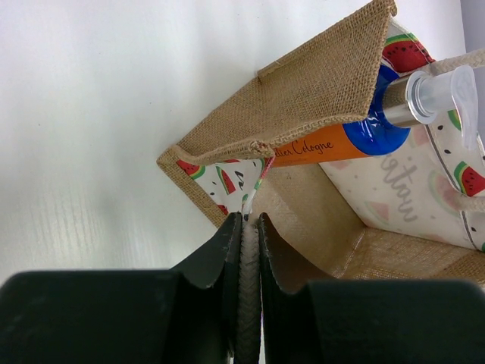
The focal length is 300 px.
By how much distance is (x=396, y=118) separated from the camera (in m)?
0.156

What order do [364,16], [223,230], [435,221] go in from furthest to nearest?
1. [435,221]
2. [364,16]
3. [223,230]

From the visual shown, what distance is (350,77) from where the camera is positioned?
0.162 meters

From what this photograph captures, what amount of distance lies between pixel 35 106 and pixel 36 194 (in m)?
0.064

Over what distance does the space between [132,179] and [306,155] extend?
5.56 inches

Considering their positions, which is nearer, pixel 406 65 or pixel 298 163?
pixel 406 65

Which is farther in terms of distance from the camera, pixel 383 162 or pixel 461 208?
pixel 383 162

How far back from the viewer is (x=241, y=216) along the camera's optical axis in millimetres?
138

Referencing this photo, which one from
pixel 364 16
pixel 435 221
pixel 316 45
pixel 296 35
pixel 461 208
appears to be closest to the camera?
pixel 364 16

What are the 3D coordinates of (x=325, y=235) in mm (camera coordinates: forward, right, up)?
(321, 86, -57)

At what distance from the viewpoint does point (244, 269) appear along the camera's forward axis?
0.351 feet

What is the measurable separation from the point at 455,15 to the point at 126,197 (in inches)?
20.96

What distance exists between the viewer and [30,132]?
0.698 feet

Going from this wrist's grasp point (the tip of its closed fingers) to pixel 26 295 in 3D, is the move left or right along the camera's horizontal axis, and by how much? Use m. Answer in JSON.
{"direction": "left", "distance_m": 0.026}

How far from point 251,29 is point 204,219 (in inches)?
7.52

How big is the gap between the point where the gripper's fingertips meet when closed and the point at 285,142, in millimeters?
43

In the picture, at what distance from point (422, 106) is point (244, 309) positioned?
0.425 feet

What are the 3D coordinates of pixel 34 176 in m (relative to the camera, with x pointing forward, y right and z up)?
(0.213, -0.154, 0.005)

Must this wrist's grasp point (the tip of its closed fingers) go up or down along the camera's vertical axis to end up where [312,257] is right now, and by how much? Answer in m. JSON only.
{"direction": "down", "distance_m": 0.060}

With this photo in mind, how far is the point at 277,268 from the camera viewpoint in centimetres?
8.0

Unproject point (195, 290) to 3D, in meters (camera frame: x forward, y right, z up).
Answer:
(0.043, -0.007, -0.016)

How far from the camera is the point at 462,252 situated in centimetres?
22.9

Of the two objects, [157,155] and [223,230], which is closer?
[223,230]

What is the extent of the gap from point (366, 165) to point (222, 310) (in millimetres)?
234

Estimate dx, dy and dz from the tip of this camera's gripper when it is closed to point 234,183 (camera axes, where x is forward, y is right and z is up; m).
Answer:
(0.047, -0.009, 0.019)

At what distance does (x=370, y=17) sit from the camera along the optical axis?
0.162 meters

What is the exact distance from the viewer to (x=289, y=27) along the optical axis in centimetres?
31.3
